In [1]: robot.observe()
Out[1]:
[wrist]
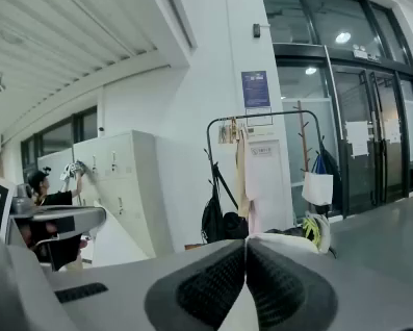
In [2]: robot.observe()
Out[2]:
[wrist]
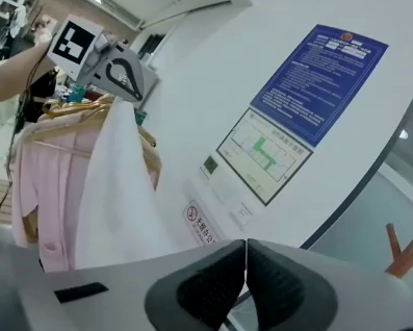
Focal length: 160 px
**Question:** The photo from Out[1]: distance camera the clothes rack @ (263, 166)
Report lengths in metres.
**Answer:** Around 1.75m.

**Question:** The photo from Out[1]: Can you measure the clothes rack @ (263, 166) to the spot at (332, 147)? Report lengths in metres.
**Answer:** About 1.25m, straight-line.

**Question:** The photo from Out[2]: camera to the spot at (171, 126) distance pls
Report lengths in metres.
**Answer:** It's about 0.94m away.

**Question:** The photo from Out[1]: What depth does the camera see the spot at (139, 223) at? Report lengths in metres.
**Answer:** That's 1.61m.

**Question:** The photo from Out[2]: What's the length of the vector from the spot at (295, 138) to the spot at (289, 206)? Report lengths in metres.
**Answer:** roughly 0.20m

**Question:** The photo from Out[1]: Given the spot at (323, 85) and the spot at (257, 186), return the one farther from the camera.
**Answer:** The more distant is the spot at (323, 85).

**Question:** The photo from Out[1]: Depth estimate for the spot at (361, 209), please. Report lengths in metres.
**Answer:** Maybe 1.80m.

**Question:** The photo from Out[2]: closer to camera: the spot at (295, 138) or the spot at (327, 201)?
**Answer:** Looks like the spot at (327, 201).

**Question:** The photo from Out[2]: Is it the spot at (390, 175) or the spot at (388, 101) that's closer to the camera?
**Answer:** It looks like the spot at (388, 101) is nearer.

